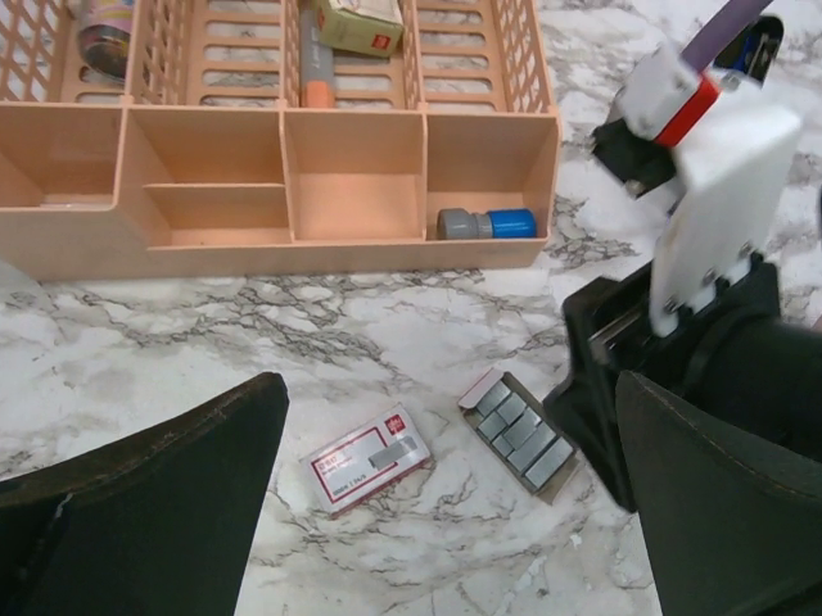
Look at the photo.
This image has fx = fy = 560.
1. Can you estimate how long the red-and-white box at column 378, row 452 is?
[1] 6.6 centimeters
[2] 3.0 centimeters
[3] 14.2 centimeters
1
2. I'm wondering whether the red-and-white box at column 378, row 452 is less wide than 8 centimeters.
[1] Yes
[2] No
1
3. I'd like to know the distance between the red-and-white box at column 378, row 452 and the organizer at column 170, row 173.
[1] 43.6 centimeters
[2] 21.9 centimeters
2
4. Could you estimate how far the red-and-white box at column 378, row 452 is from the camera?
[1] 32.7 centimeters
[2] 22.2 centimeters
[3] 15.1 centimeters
1
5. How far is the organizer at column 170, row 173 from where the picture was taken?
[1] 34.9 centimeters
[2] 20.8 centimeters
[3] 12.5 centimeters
1
